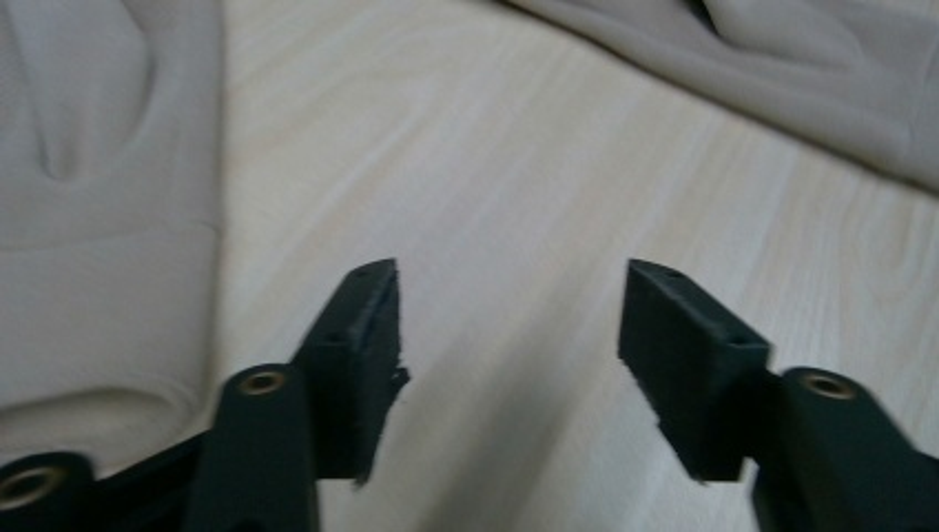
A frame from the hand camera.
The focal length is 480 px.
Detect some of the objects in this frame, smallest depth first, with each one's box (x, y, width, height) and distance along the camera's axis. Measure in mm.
- beige fabric garment: [0, 0, 221, 466]; 165 mm
- beige fabric garment: [512, 0, 427, 191]; 195 mm

